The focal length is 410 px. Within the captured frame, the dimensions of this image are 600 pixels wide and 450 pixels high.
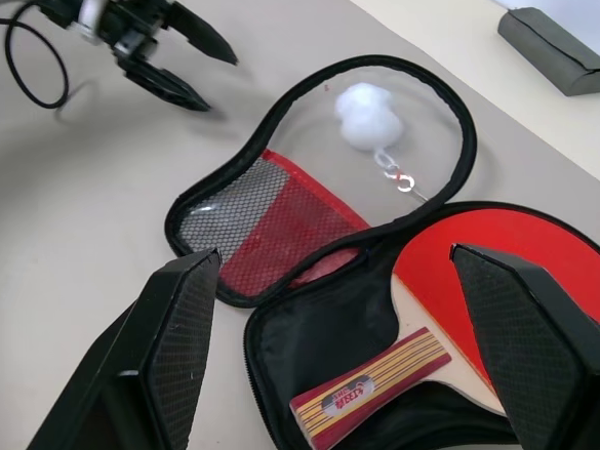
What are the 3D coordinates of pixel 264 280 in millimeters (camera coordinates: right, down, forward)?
(-26, 39, 289)

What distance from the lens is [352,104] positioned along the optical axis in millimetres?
372

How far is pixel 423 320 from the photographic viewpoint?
0.781 feet

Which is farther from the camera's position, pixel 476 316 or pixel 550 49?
pixel 550 49

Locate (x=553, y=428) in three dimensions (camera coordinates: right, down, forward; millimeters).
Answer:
(42, 34, 67)

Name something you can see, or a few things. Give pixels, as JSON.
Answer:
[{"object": "table tennis paddle", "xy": [436, 266]}]

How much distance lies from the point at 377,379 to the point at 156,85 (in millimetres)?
287

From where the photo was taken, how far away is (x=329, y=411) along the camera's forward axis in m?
0.202

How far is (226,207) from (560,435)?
11.17 inches

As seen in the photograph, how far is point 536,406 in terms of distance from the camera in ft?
0.232

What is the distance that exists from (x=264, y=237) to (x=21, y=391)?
18.7cm

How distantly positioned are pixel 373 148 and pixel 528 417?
1.052 ft

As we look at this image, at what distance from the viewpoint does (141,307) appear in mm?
71

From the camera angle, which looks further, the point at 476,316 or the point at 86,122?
the point at 86,122

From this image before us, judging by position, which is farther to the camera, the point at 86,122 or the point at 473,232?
the point at 86,122

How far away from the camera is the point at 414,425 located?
211mm

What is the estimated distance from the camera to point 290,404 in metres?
0.207

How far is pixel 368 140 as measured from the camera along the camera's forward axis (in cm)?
37.1
